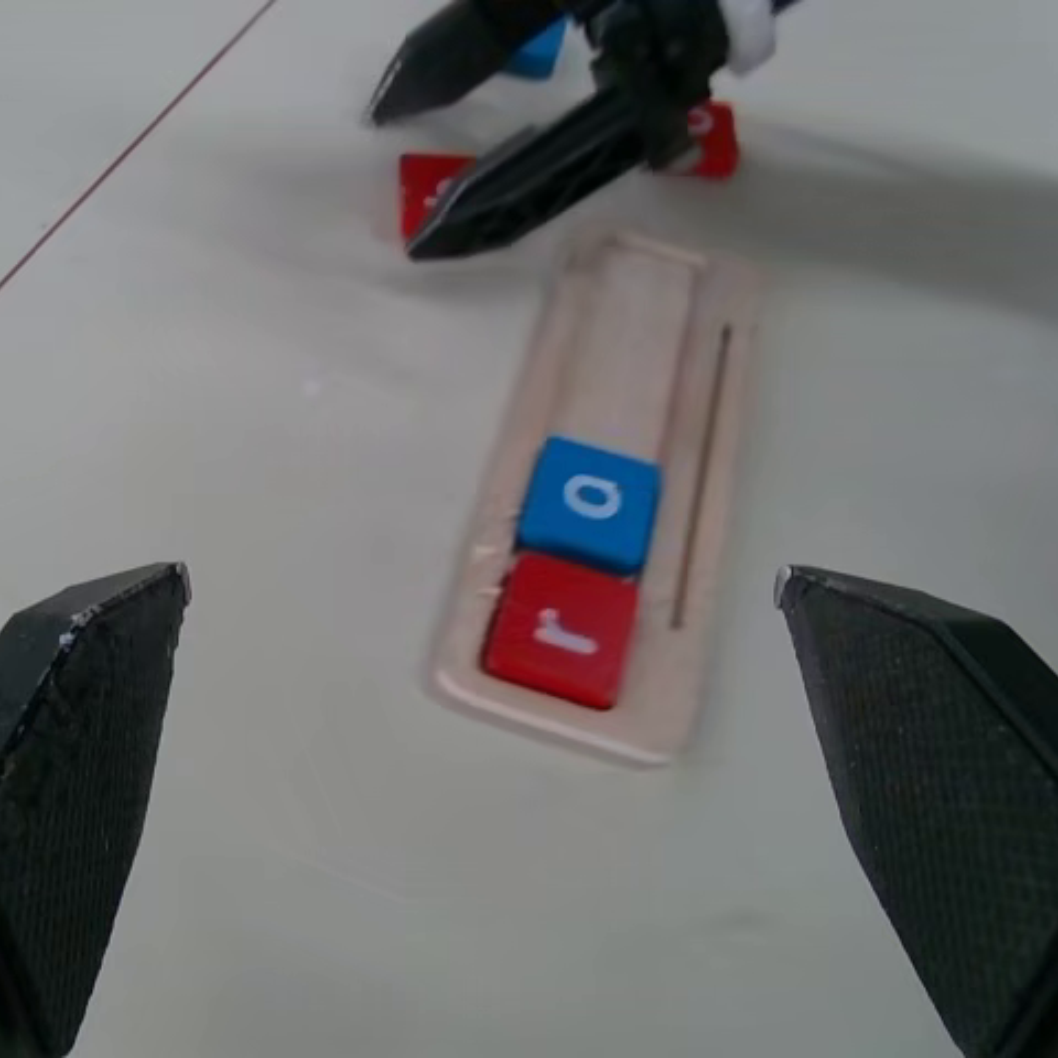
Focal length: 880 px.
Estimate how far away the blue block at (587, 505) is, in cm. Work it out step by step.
True size ≈ 3.0 cm
Edge pixels: (530, 489), (653, 524)
Apparent size = sqrt((653 - 530)^2 + (524 - 489)^2) = 128 px
Depth = focal length * true size / apparent size = 880 * 3.0 / 128 = 20.6 cm
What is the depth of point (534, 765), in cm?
18.4
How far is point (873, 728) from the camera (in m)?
0.083
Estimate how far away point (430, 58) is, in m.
0.275
